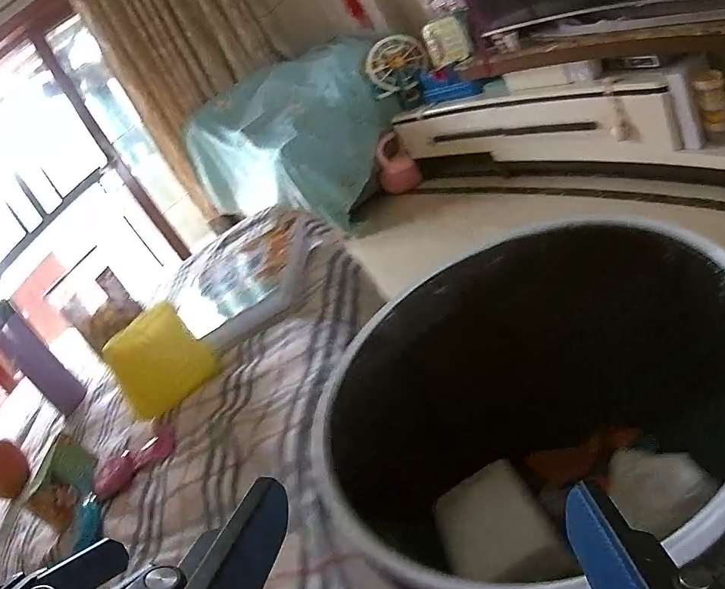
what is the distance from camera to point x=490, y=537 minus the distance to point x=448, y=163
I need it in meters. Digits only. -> -1.60
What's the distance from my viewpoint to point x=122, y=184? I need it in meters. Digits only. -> 2.42
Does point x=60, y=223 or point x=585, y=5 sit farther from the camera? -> point x=60, y=223
